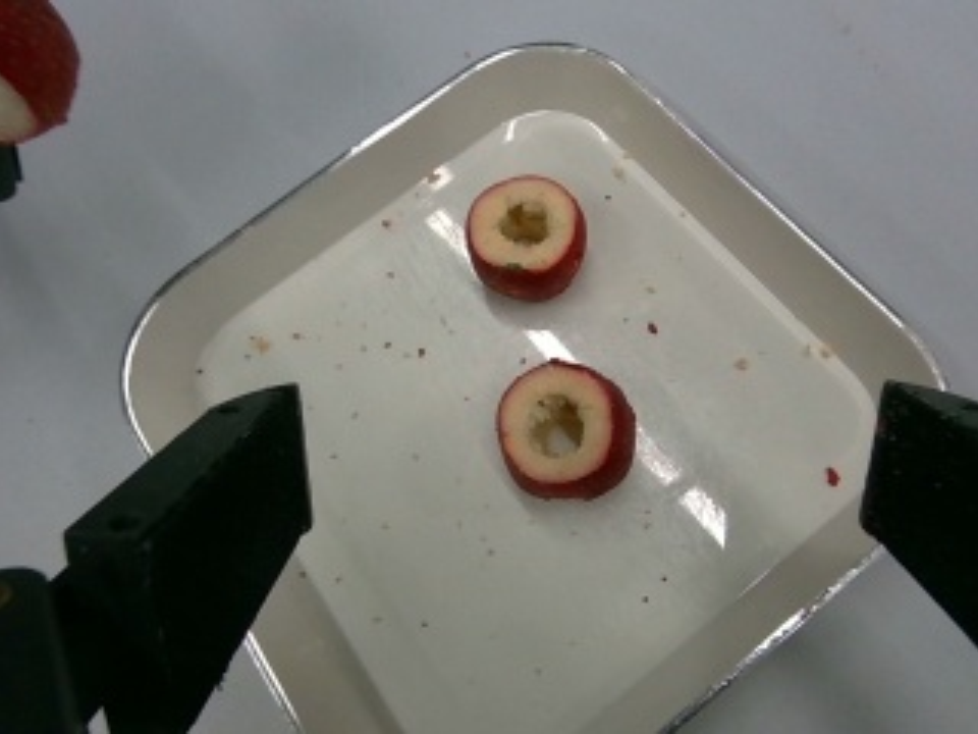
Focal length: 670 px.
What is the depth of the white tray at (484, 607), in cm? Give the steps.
True span ~ 14.9 cm
Edge pixels: (334, 166), (721, 683)
Span in pixels = sqrt((721 - 334)**2 + (683 - 166)**2) = 646 px
Depth = focal length * true span / span in pixels = 670 * 14.9 / 646 = 15.5 cm
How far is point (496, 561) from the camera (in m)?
0.151
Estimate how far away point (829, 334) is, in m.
0.153
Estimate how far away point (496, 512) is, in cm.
15.4
